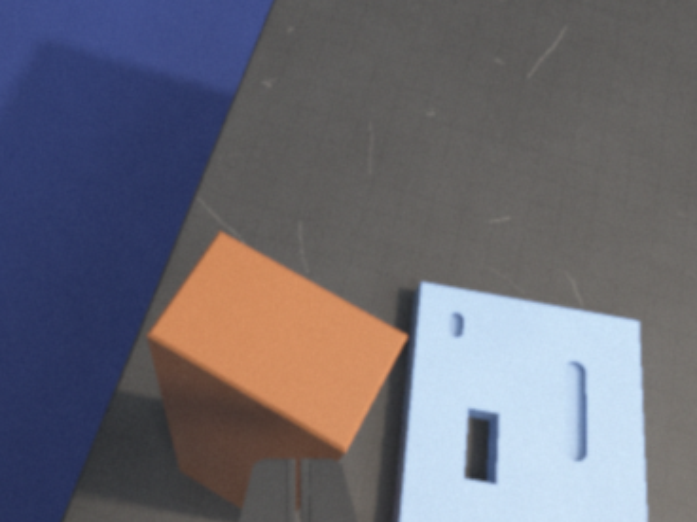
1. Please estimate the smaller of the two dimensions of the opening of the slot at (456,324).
7 millimetres.
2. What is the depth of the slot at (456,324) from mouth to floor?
4 millimetres.
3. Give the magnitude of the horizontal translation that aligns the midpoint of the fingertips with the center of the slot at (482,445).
108 millimetres.
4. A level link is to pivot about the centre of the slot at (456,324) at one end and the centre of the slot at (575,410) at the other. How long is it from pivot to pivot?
64 millimetres.
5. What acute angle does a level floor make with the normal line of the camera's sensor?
64°.
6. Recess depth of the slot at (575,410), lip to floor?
4 millimetres.
